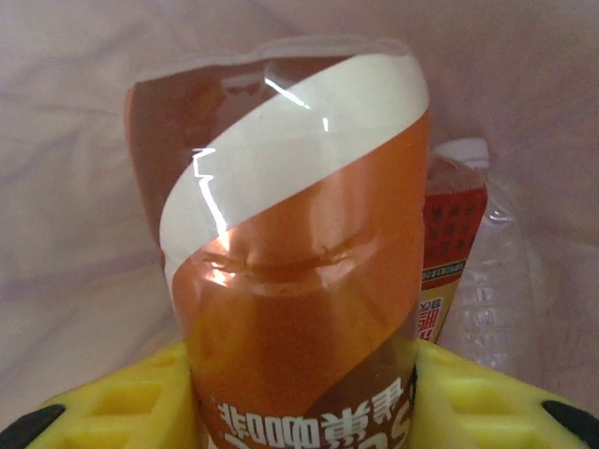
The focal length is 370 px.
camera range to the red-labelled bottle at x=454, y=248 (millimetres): 168
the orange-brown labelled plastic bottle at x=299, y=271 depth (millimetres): 58
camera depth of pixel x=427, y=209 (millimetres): 155
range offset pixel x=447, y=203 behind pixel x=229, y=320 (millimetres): 96
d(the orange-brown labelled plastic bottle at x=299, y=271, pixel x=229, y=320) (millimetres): 15
